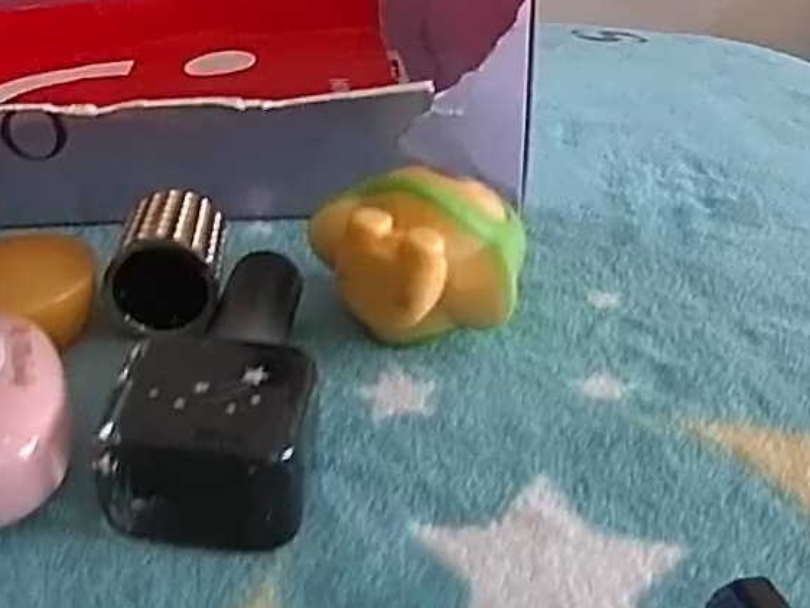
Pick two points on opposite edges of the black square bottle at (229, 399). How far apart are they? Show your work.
Physical span ≈ 3.2 cm
Edges: (114, 388), (310, 407)
Apparent span = √((310 − 114)² + (407 − 388)²) = 197 px
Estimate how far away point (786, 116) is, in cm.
34.6
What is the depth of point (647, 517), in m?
0.141
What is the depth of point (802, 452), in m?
0.152
